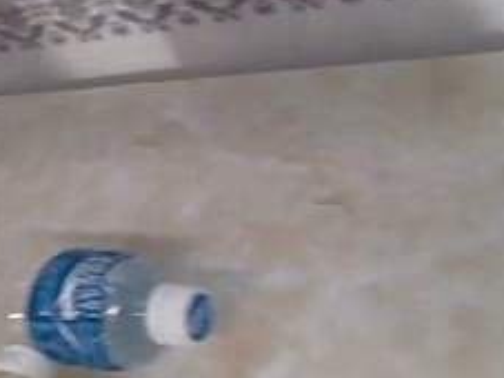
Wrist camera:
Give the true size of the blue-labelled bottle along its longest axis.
3.9 inches

